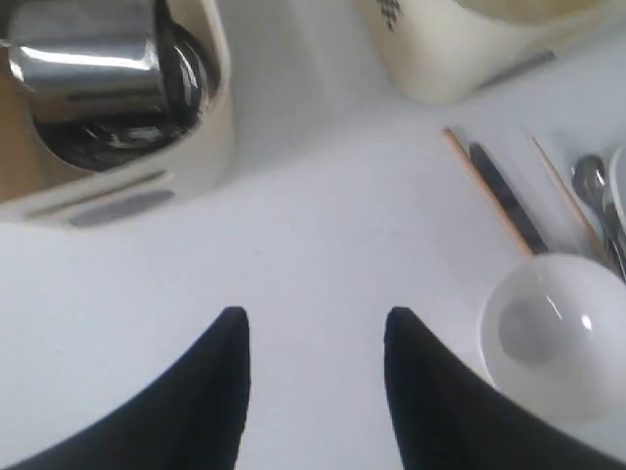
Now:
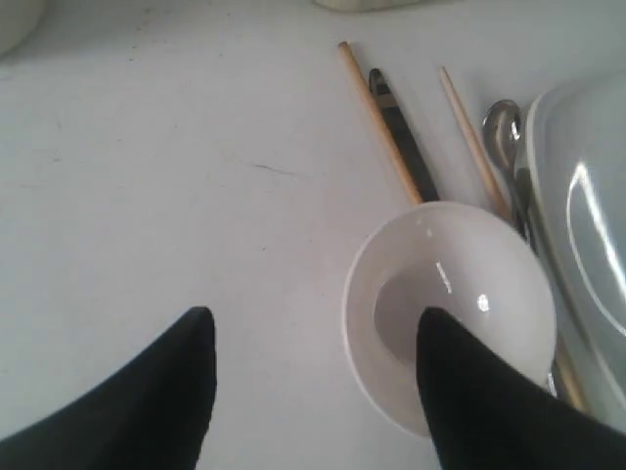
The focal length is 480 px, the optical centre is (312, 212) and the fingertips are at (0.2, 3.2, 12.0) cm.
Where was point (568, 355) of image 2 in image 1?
out of view
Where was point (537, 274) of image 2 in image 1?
out of view
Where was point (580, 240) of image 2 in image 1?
out of view
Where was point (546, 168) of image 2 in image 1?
out of view
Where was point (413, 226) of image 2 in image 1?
[527, 275]
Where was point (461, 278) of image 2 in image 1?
[568, 306]
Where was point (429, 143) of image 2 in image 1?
[528, 197]
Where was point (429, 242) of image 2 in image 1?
[540, 284]
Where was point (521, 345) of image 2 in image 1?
[619, 354]
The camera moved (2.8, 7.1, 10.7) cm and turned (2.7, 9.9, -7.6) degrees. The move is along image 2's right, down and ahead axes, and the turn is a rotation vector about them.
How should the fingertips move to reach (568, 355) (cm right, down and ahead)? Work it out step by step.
Match in image 1: out of view, so can't triangulate
Depth by eye: about 29.1 cm
Right of the camera: about 15.4 cm
Down from the camera: about 8.5 cm
From the fingertips = (right, down, depth) - fingertips = (15.4, 8.5, 29.1) - (0.2, 3.2, 12.0) = (15.2, 5.3, 17.1) cm
Would closing now pinch that exact spot? no
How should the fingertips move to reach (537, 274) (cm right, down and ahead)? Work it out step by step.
Match in image 1: out of view, so can't triangulate
Depth by eye: about 25.1 cm
Right of the camera = (x - centre x) * depth / focal length = (537 - 312) * 25.1 / 480 = 11.8 cm
Down from the camera = (y - centre y) * depth / focal length = (274 - 212) * 25.1 / 480 = 3.2 cm
From the fingertips = (right, down, depth) - fingertips = (11.8, 3.2, 25.1) - (0.2, 3.2, 12.0) = (11.6, 0.0, 13.1) cm
Would closing now pinch that exact spot? no
